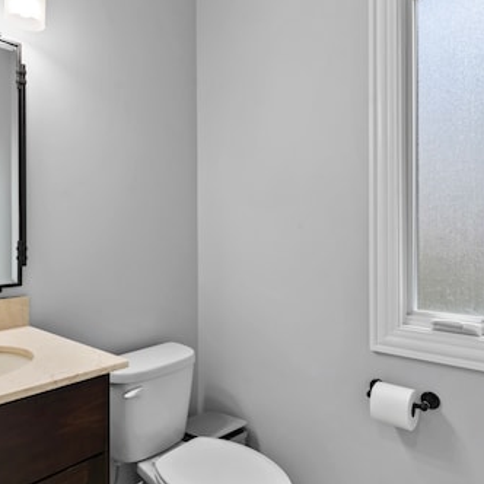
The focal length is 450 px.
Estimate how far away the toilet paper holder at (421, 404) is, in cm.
143.3
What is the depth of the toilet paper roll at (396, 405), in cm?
143.2
